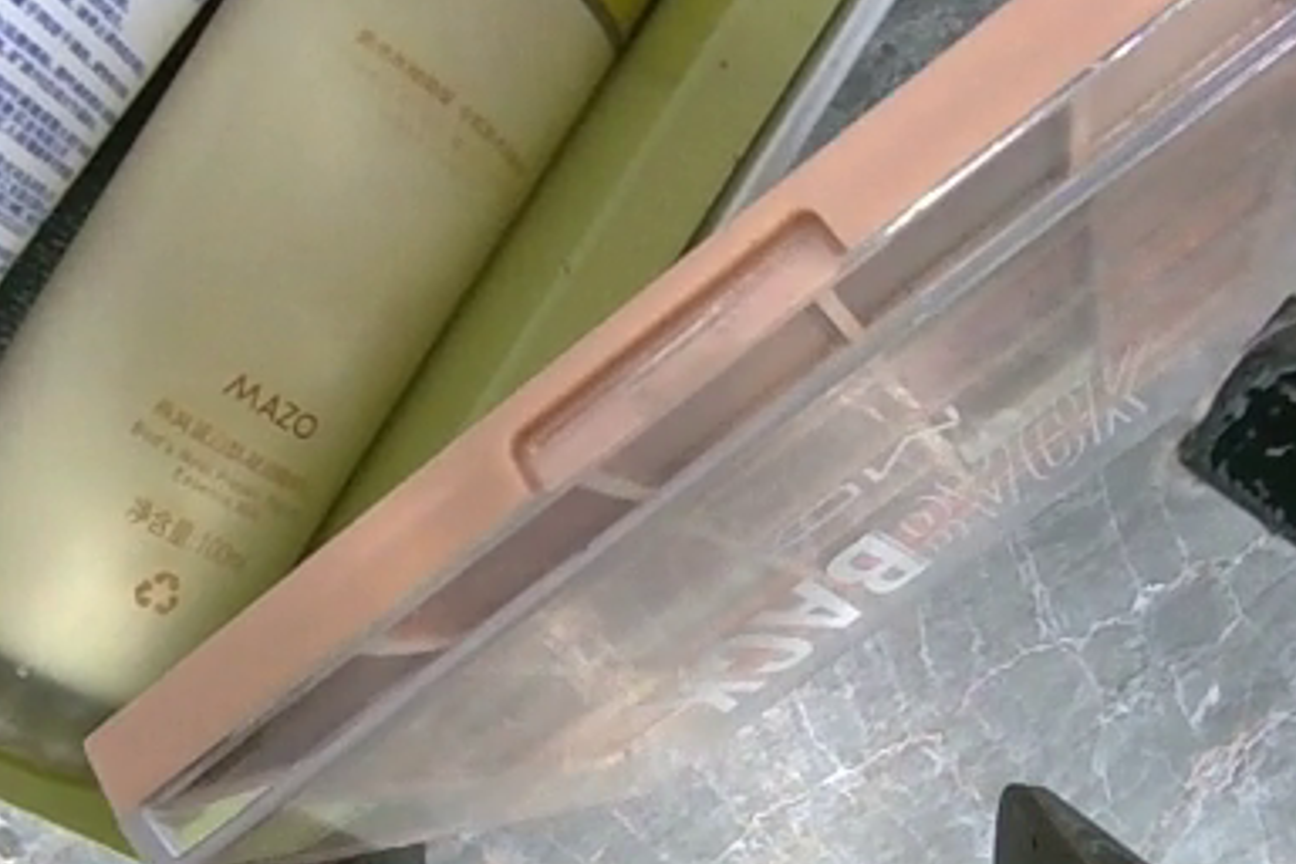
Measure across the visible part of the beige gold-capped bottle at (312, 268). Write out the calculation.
Physical size ≈ 3.9 cm
Edges: (133, 154), (432, 344)
Size in the image = √((432 - 133)² + (344 - 154)²) = 354 px
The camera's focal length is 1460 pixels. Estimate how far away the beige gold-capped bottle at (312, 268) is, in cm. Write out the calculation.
Distance = focal length · physical size / size in the image = 1460 · 3.9 / 354 = 16.1 cm
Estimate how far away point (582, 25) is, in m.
0.174
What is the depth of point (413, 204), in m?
0.170
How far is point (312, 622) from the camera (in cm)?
9.8
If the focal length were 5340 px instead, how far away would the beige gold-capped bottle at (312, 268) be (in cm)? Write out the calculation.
Distance = focal length · physical size / size in the image = 5340 · 3.9 / 354 = 58.8 cm
